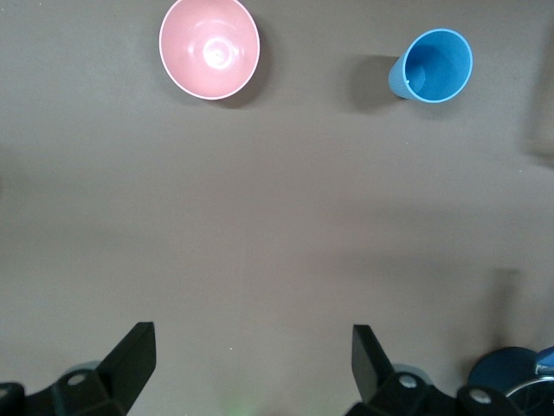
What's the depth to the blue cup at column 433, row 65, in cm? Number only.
46.5
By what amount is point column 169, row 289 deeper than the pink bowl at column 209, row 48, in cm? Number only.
10.8
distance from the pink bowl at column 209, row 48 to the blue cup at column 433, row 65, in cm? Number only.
31.9
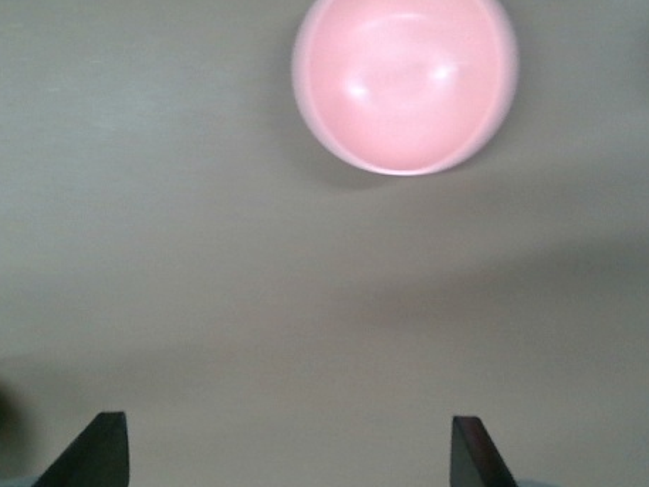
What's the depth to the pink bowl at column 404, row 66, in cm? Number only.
38.9
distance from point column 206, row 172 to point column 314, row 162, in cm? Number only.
8.5
